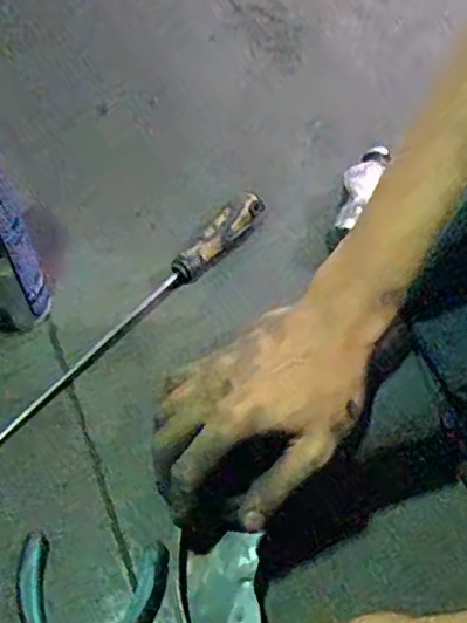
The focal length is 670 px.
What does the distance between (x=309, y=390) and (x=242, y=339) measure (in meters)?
0.06

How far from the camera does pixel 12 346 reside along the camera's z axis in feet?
1.87

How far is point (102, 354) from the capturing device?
1.836 ft

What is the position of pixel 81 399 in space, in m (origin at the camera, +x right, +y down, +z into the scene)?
(-0.123, 0.074, 0.536)

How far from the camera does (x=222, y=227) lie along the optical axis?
61.6 centimetres

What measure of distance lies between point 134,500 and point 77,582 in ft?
0.23

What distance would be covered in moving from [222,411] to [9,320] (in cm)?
26.6

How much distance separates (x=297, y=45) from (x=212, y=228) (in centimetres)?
34.4

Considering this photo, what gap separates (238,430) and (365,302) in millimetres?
101

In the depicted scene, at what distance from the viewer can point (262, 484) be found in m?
0.38

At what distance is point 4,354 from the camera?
1.863 ft

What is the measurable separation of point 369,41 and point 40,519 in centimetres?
69.4

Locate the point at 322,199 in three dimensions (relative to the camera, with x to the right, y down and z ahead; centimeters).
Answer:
(8.5, -10.0, 67.0)

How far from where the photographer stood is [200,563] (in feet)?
1.38

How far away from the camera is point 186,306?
1.977ft

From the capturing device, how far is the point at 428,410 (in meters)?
0.42

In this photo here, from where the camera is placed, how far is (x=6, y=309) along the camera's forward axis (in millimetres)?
555

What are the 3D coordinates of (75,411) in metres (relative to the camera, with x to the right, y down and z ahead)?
(-0.126, 0.083, 0.530)
